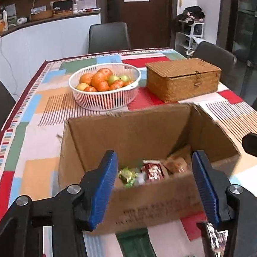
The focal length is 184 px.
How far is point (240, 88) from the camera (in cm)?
180.8
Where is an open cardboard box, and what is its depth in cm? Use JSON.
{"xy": [133, 132], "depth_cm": 31.9}
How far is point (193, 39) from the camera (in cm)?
204.3
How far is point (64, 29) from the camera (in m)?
1.588
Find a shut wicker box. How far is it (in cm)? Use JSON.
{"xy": [182, 78], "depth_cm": 57.5}
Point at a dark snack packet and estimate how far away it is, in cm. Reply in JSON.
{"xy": [214, 242], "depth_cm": 22.3}
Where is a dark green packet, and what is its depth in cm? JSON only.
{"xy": [139, 254], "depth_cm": 21.4}
